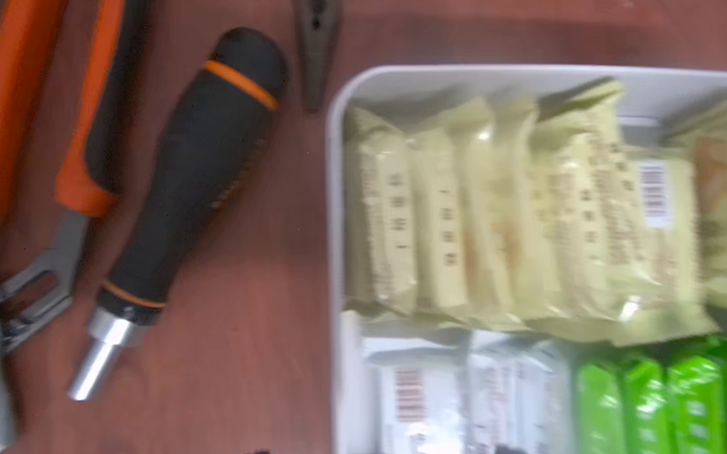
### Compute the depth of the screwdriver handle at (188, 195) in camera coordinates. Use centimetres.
I'd say 17.6 centimetres.

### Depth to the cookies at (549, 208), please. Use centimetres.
It's roughly 17.2 centimetres from the lens.

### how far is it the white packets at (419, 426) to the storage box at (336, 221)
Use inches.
About 3.6 inches apart.

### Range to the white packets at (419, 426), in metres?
I'd estimate 0.187 metres.

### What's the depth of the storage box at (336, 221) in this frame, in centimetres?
I'd estimate 16.4 centimetres.

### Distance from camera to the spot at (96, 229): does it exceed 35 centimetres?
No

